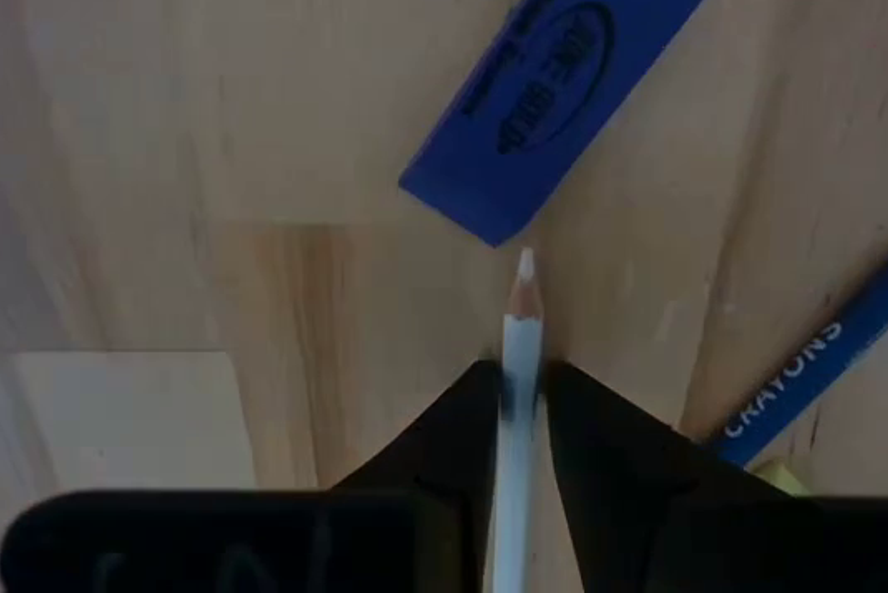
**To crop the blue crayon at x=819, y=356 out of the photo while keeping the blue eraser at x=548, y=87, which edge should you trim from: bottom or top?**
bottom

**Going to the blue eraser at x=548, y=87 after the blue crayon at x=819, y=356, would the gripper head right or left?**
left

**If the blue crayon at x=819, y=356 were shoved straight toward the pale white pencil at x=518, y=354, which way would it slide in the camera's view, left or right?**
left

